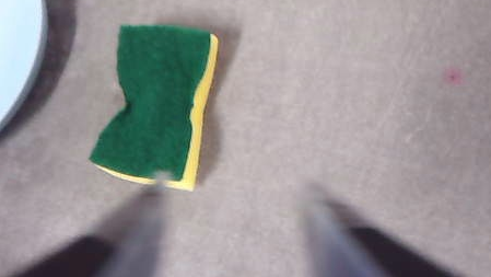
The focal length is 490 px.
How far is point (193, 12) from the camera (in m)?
0.36
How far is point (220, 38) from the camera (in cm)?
35.0
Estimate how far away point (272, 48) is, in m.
0.34
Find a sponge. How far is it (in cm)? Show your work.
Pixel: (166, 62)
Opposite edges: (140, 181), (167, 26)
Apparent size = √((167 - 140)² + (181 - 26)²) = 157 px
Actual size ≈ 10.1 cm
Depth = focal length · actual size / apparent size = 490 · 10.1 / 157 = 31.5 cm
